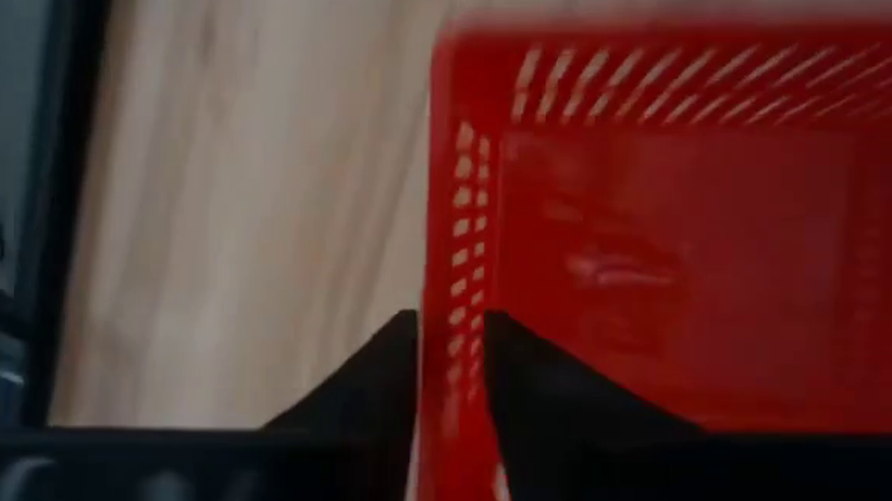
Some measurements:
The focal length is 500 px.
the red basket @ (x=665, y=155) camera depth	15.5 centimeters
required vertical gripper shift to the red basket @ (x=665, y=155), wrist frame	up by 3.0 centimeters
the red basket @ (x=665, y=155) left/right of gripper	right
